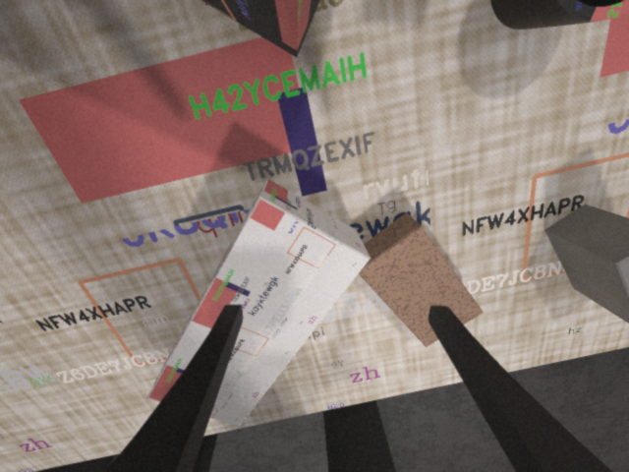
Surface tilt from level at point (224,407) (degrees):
0
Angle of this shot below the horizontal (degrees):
66
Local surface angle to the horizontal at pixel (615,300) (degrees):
90
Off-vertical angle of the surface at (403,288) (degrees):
90
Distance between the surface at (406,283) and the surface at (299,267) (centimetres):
7.1
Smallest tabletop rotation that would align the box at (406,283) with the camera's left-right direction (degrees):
50
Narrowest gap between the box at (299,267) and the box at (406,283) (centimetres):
0.7
